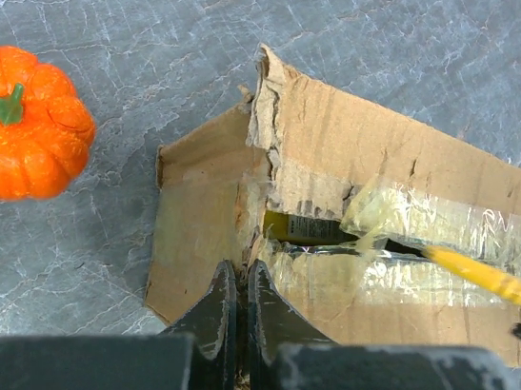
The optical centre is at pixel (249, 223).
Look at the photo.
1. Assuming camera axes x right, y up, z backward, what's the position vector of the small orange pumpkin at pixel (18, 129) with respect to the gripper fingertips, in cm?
-10.7, 6.4, -2.6
